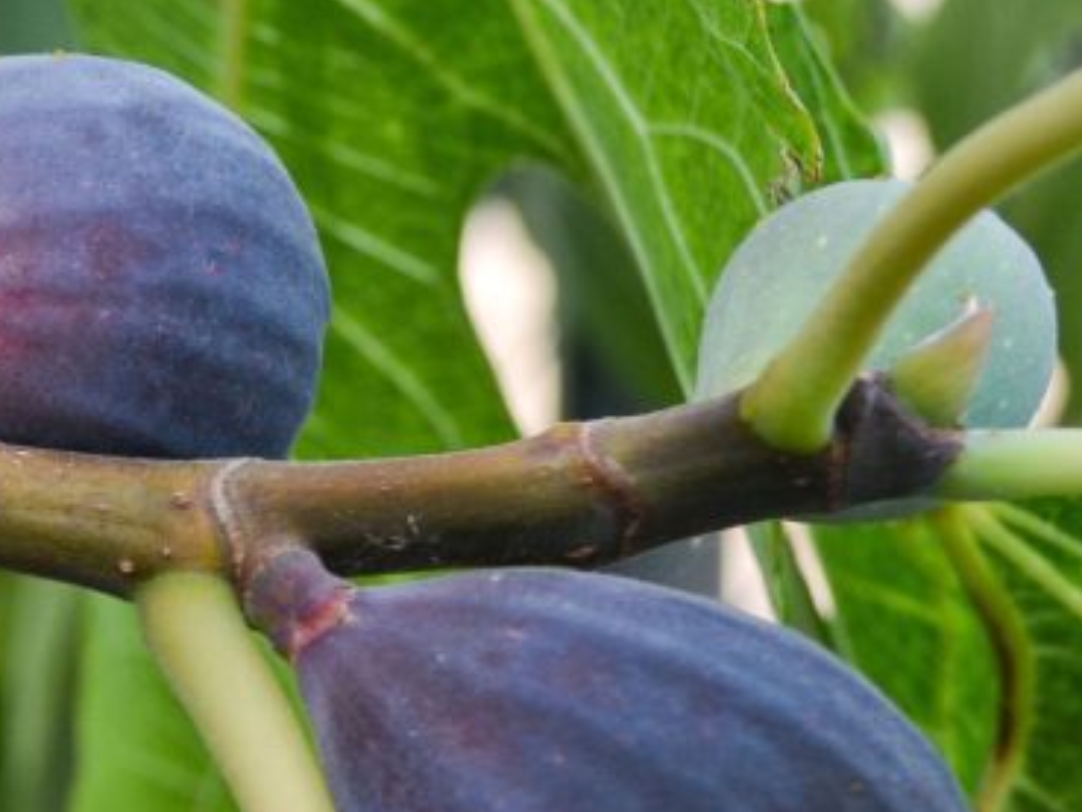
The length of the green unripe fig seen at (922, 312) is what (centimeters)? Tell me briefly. Lengthwise, the green unripe fig seen at (922, 312) comes in at around 2.6 cm.
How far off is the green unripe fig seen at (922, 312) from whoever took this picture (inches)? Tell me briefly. The green unripe fig seen at (922, 312) sits 14.1 in from the camera.
